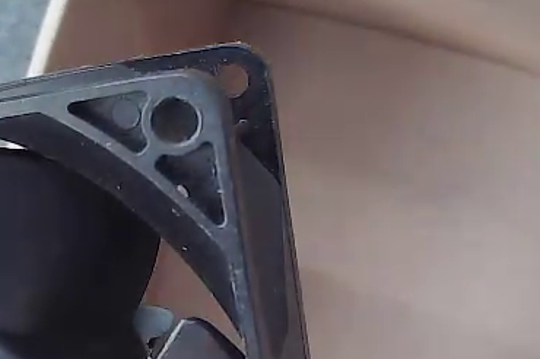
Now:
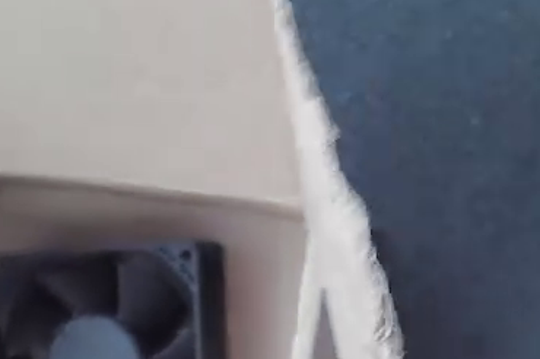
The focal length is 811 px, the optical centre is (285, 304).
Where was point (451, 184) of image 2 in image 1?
out of view
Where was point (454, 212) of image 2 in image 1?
out of view
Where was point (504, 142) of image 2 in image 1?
out of view
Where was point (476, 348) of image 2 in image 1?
out of view
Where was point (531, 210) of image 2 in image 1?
out of view
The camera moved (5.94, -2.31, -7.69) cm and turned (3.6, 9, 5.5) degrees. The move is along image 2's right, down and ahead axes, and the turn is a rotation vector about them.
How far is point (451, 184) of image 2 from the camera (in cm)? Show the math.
In image 1: out of view, so can't triangulate
Depth ≈ 30.2 cm
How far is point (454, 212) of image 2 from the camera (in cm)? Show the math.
In image 1: out of view, so can't triangulate
Depth ≈ 30.2 cm
